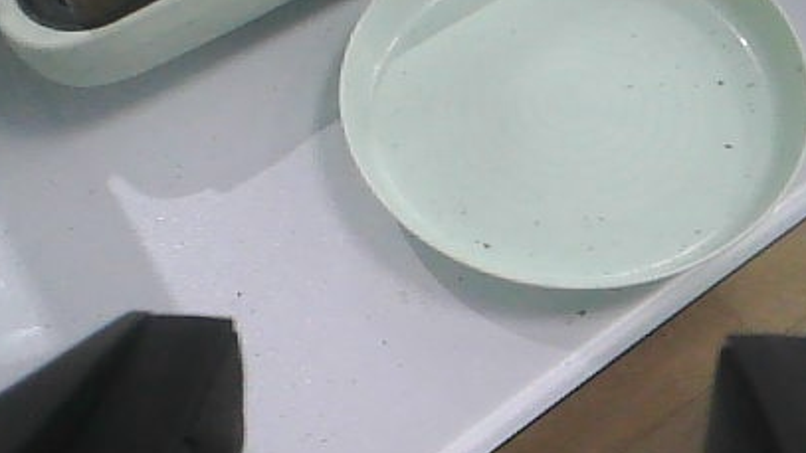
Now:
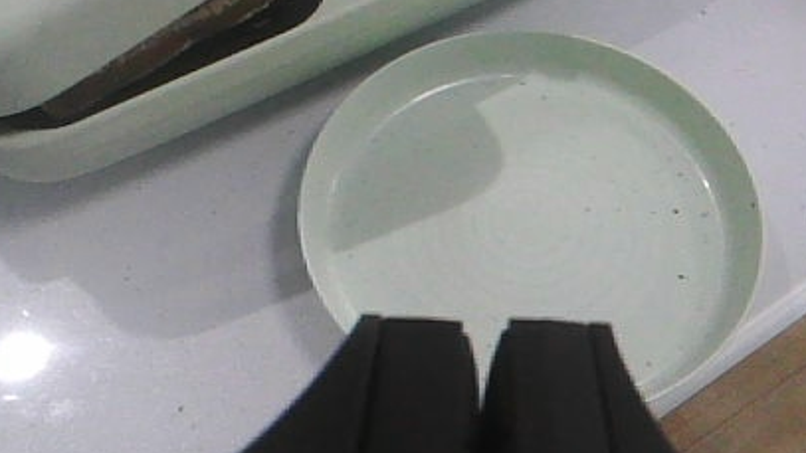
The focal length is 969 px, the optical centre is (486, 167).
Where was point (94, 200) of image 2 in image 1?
[141, 105]
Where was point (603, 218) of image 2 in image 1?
[645, 94]
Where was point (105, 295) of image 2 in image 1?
[159, 193]
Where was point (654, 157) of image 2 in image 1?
[696, 31]
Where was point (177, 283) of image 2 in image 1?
[226, 179]
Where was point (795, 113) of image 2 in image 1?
out of view
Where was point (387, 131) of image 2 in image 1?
[423, 22]
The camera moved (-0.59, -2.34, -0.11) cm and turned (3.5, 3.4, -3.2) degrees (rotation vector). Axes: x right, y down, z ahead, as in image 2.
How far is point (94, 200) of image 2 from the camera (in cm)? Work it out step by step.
Same point in image 1: (141, 105)
Lens distortion: small
Corrected for the turn = (141, 105) rotated by (-3.5, -3.4, 3.2) degrees = (78, 142)
Shift in y = 142 - 200 = -58 px
Pixels from centre = 142 - 167 = -25 px
Depth = (focal length * move down - pixels from centre * move ahead) / shift = (969 * (-2.34) - (-25) * (-0.11)) / (-58) = (-2267.46 - 2.75) / (-58) = -2270.21 / (-58) = 39.1 cm
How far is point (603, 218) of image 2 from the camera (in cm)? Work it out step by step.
Same point in image 1: (645, 94)
Lens distortion: small
Corrected for the turn = (645, 94) rotated by (-3.5, -3.4, 3.2) degrees = (588, 161)
Shift in y = 161 - 218 = -57 px
Pixels from centre = 161 - 167 = -6 px
Depth = (focal length * move down - pixels from centre * move ahead) / shift = (969 * (-2.34) - (-6) * (-0.11)) / (-57) = (-2267.46 - 0.66) / (-57) = -2268.12 / (-57) = 39.8 cm
